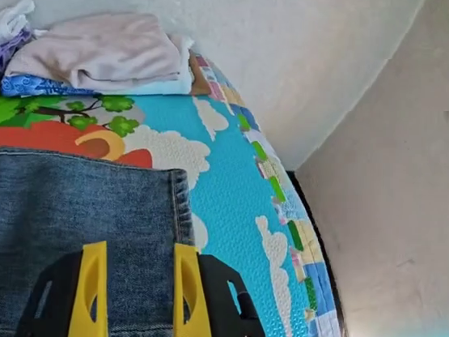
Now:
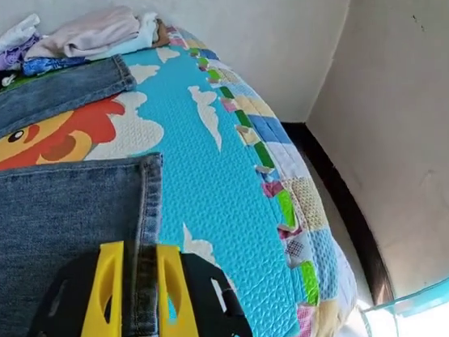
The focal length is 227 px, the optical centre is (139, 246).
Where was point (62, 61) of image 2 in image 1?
[62, 87]
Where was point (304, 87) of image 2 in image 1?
[307, 140]
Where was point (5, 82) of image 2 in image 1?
out of view
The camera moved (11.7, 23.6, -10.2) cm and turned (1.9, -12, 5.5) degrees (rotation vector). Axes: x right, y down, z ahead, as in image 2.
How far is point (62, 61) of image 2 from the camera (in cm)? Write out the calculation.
Match in image 1: (62, 87)
Lens distortion: too large to triangulate
Estimated depth ≈ 47.8 cm
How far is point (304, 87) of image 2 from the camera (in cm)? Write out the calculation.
Match in image 1: (307, 140)
Lens distortion: too large to triangulate
Estimated depth ≈ 86.9 cm
